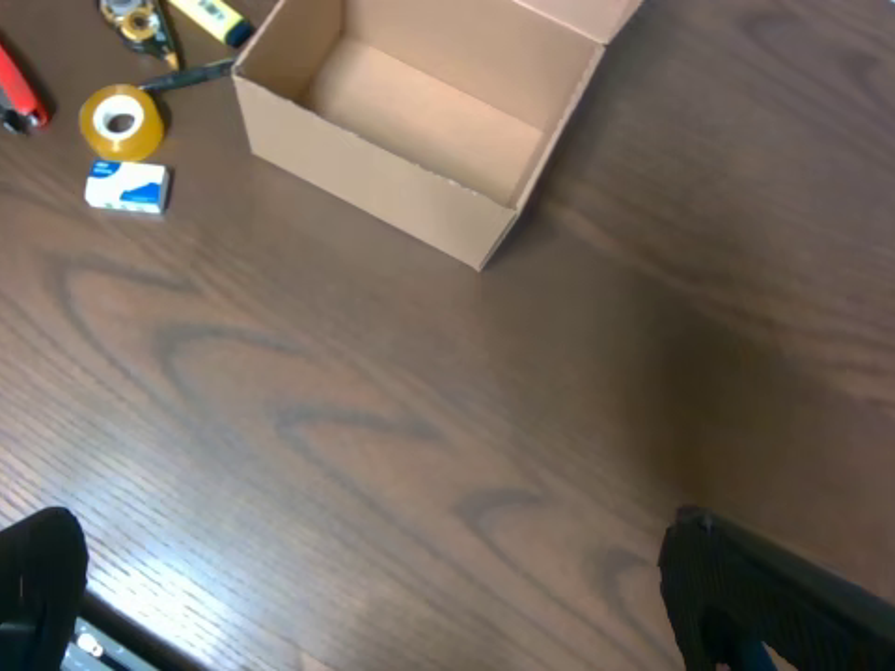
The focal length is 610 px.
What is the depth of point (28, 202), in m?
0.437
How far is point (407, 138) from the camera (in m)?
0.461
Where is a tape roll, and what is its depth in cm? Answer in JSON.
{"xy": [122, 129], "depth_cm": 44.6}
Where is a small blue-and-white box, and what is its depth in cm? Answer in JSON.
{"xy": [127, 185], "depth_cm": 42.8}
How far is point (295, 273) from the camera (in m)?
0.433
